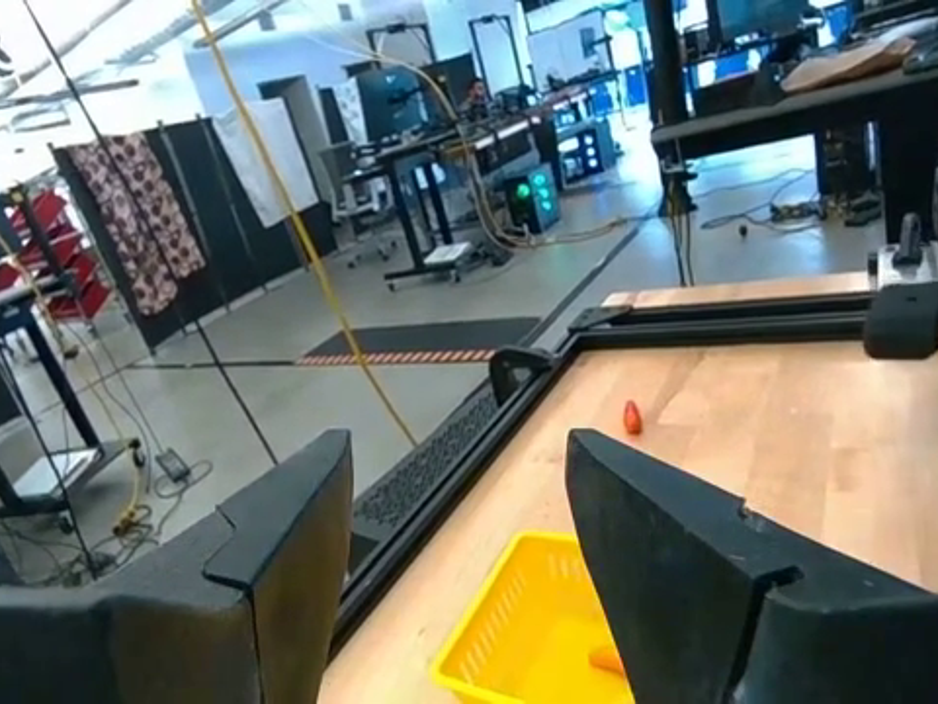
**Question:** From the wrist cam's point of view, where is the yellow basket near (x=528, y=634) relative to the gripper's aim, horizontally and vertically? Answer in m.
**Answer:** right by 0.058 / down by 0.212

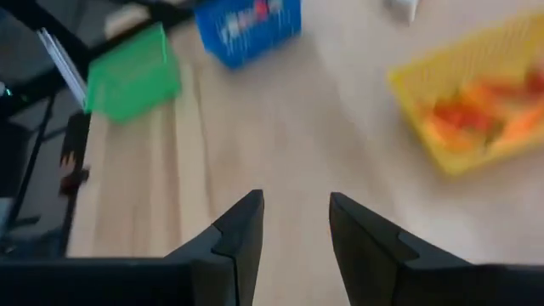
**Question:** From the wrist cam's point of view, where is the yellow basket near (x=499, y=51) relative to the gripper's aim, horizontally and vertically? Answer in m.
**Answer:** right by 0.208 / up by 0.057

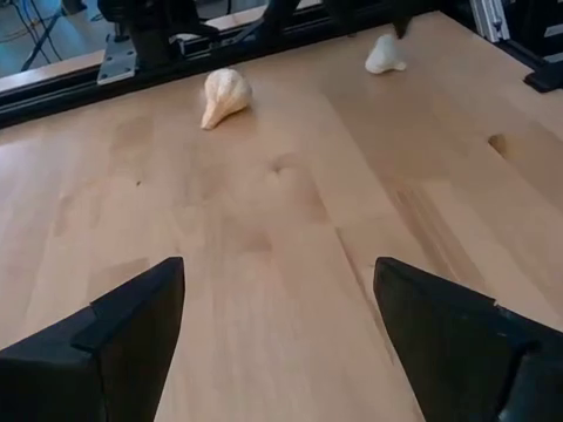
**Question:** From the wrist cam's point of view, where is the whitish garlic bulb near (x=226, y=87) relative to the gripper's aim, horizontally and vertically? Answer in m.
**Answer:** left by 0.031 / up by 0.046

